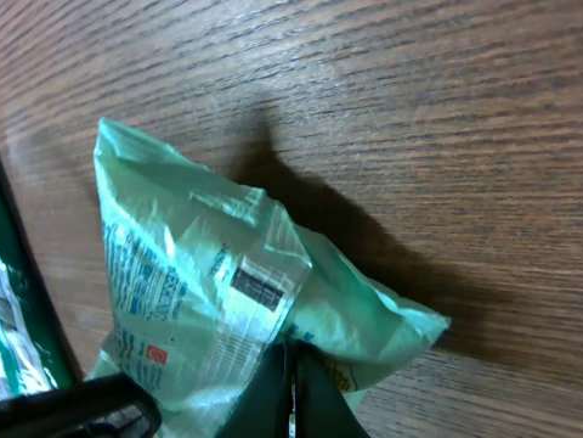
> Pick the nearer of the surface at (x=52, y=343) and the surface at (x=573, y=336).
the surface at (x=573, y=336)
> how far away is the surface at (x=573, y=336) from the surface at (x=137, y=313)
9.4 cm
> At what distance from the camera does the surface at (x=0, y=346) appear?
25.8 cm
